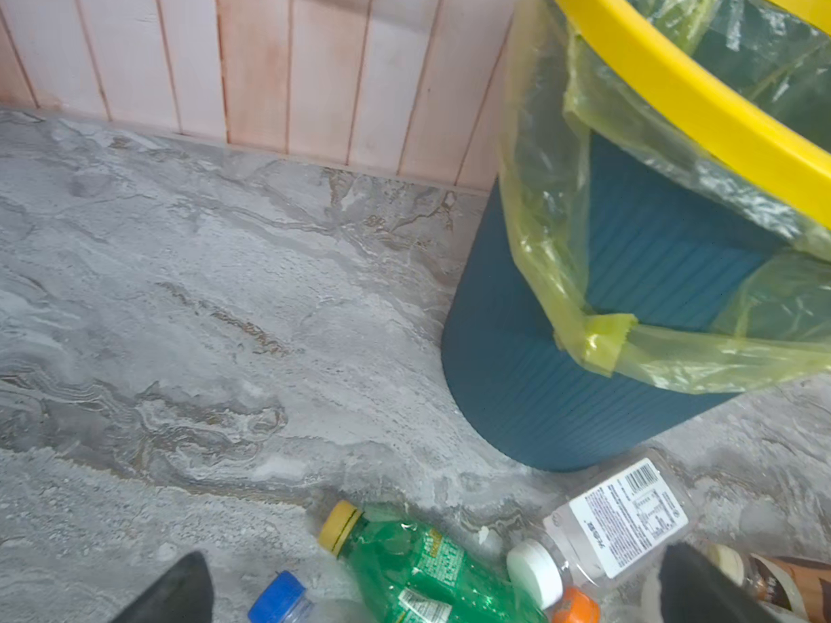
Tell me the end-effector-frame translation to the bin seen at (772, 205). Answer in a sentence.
The fingertips need to go 10.5 cm to the right, 5.3 cm up and 7.6 cm forward.

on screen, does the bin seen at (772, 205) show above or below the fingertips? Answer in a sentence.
The bin seen at (772, 205) appears above the fingertips in the image.

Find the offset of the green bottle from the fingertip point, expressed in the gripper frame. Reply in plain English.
1.4 cm to the right, 18.8 cm down and 10.7 cm forward from the fingertips.

